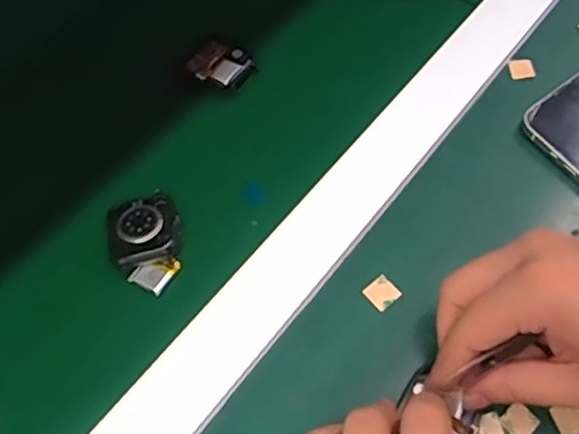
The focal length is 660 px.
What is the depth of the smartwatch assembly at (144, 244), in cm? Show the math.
Opposite edges: (157, 191), (157, 296)
Physical size: about 5.8 cm
Size in pixels = 296 - 191 = 105 px
Depth = focal length * physical size / size in pixels = 660 * 5.8 / 105 = 36.5 cm
